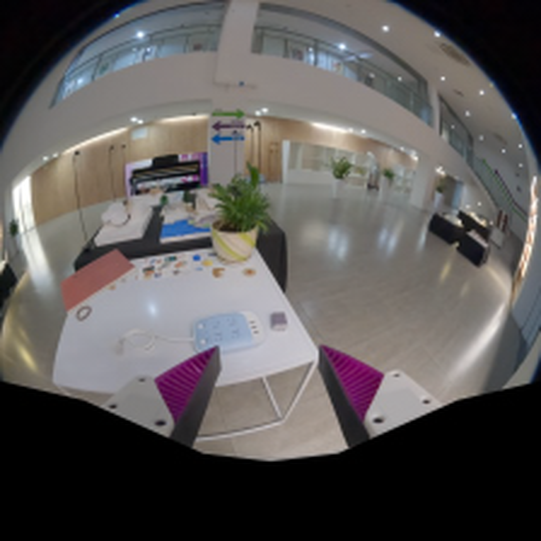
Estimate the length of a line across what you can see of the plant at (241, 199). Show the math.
True size ≈ 17.1 cm
Opposite edges: (217, 204), (265, 196)
Size in pixels = √((265 − 217)² + (204 − 196)²) = 49 px
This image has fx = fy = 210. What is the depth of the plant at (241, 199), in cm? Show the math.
Depth = focal length × true size ÷ size in pixels = 210 × 17.1 ÷ 49 = 73.3 cm
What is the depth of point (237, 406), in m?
1.04
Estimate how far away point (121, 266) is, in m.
0.73
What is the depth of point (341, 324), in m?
1.69
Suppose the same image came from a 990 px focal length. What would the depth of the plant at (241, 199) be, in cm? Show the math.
Depth = focal length × true size ÷ size in pixels = 990 × 17.1 ÷ 49 = 345.5 cm
